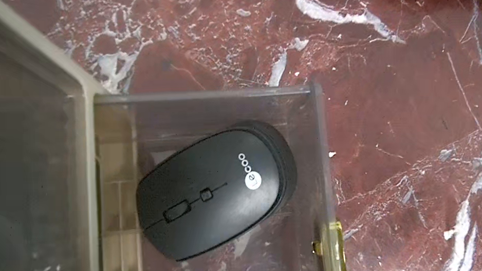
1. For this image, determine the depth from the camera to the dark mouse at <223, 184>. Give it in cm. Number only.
19.5
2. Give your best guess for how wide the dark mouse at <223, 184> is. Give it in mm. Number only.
55
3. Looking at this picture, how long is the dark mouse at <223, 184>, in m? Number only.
0.097
